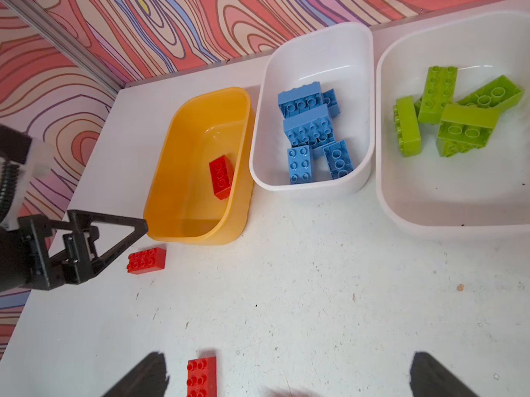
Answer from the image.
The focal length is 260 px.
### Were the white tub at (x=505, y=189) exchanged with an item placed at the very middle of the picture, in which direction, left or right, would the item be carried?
right

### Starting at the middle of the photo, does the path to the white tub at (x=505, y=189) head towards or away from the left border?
away from

